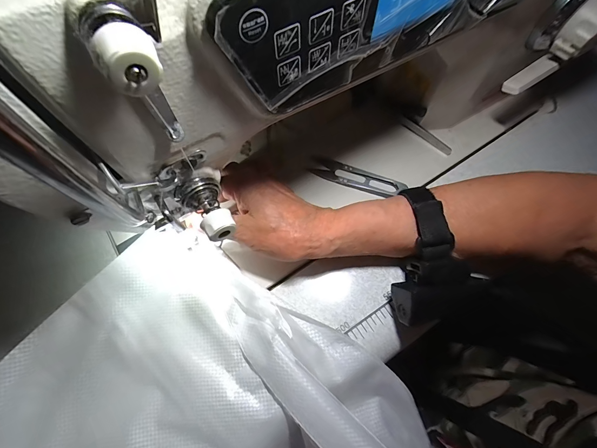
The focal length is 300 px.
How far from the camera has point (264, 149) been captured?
329 mm

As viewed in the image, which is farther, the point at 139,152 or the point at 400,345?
the point at 400,345

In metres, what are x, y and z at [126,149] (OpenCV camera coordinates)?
(-0.075, -0.032, 0.132)

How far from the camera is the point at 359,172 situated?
31.1 centimetres

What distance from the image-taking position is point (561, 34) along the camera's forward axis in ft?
0.768

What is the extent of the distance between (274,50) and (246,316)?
7.79 inches

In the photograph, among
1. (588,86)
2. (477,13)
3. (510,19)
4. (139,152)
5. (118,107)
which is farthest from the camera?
(588,86)

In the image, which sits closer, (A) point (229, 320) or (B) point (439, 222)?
(B) point (439, 222)

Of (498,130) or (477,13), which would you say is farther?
(498,130)

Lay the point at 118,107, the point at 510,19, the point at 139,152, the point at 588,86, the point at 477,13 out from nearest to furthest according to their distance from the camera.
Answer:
the point at 118,107 < the point at 139,152 < the point at 477,13 < the point at 510,19 < the point at 588,86

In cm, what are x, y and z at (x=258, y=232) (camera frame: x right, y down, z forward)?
(-3.1, 0.6, 23.1)

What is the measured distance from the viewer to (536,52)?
9.99 inches

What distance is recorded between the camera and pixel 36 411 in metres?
0.222

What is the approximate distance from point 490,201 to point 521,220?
0.026m

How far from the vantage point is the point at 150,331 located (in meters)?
0.255

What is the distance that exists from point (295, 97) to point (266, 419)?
0.732 feet

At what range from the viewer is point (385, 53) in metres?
0.161

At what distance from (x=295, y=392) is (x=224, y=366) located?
63 millimetres

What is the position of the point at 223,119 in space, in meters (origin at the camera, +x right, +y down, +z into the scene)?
(-0.036, -0.050, 0.147)

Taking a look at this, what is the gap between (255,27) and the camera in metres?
0.111

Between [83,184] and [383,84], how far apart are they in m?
0.291

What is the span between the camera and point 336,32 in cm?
13.3

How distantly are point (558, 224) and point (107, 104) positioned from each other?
0.292 m
